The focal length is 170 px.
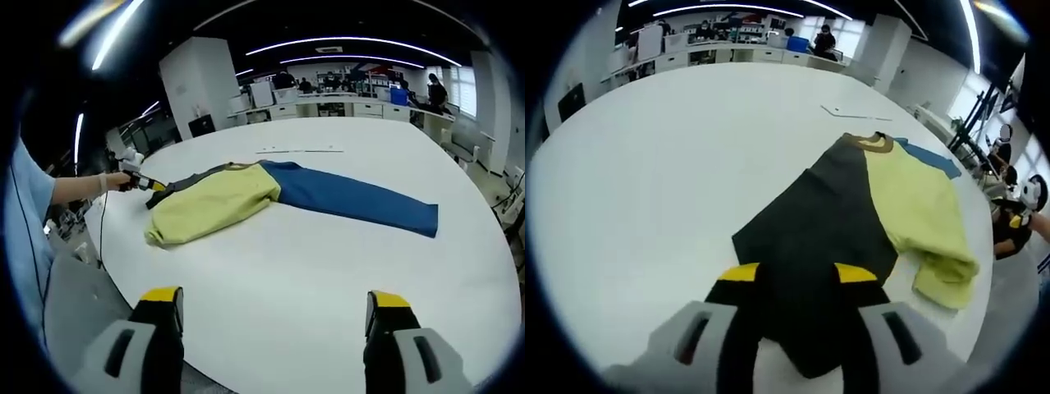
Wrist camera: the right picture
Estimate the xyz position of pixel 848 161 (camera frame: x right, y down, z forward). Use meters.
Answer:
(0.077, -0.046, 0.238)

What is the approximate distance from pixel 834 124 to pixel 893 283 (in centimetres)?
30.1

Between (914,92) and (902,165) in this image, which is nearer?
(902,165)

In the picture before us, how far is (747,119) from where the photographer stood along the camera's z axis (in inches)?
10.51

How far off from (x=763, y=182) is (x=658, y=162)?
148mm

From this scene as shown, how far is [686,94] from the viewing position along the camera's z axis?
0.997ft

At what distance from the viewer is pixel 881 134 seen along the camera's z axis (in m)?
0.343

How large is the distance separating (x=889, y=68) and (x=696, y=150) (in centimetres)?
462.3

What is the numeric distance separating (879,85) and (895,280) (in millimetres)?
4487

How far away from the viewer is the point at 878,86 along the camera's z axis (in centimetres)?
323.0

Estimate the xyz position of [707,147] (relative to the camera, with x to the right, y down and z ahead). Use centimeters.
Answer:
(-11.9, -6.1, 20.5)

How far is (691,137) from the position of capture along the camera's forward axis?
21.3 centimetres

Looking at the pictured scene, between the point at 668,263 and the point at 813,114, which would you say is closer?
the point at 668,263

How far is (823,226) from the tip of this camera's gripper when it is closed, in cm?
5.2

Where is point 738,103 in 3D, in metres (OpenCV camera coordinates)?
(-0.116, -0.184, 0.306)

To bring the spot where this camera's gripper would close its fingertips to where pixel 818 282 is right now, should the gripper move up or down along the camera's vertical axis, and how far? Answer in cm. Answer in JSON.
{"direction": "down", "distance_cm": 2.3}

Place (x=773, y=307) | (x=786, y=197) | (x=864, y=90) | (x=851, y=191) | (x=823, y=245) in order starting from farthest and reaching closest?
(x=864, y=90) → (x=851, y=191) → (x=786, y=197) → (x=823, y=245) → (x=773, y=307)

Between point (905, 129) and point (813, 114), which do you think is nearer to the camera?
point (813, 114)

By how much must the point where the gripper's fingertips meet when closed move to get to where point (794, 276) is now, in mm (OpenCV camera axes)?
(1, 16, 3)

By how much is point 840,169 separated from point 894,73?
15.564ft

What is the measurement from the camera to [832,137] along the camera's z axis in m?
0.289

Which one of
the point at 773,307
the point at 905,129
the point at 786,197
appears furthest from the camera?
the point at 905,129

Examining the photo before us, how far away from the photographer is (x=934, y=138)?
0.595m

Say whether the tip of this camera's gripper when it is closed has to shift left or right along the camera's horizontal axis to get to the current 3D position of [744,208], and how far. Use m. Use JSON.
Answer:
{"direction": "left", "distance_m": 0.047}

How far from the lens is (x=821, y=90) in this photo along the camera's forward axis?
0.485 meters

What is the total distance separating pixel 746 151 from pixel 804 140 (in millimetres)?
94

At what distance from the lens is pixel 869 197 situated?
202 mm
